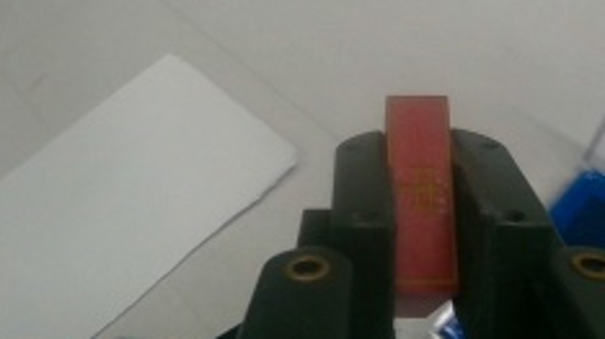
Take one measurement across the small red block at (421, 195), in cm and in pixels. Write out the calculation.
Physical span ≈ 3.8 cm
Endpoints: (416, 98), (428, 312)
Apparent span = sqrt((428 - 416)^2 + (312 - 98)^2) = 214 px
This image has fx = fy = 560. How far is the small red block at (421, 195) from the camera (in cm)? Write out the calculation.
Distance from the camera = focal length * physical span / apparent span = 560 * 3.8 / 214 = 9.9 cm
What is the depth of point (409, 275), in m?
0.087
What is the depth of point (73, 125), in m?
0.277
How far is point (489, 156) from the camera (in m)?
0.095
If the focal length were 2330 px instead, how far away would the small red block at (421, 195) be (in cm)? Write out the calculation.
Distance from the camera = focal length * physical span / apparent span = 2330 * 3.8 / 214 = 41.4 cm
